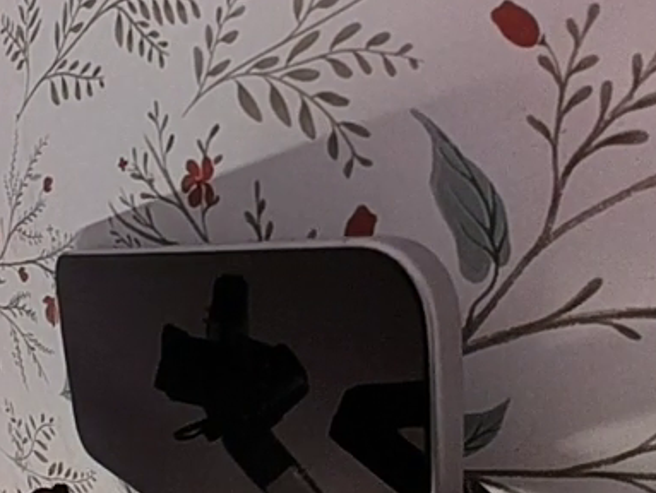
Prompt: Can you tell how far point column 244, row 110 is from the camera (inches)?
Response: 5.1 inches.

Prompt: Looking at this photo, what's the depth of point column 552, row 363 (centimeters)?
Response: 9.8 centimeters.

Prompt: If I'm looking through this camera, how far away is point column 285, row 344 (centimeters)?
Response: 11.1 centimeters.

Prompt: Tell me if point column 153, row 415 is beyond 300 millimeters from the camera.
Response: No.

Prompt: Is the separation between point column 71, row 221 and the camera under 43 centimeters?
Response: Yes.

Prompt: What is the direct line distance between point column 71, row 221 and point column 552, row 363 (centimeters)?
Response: 15.3 centimeters.

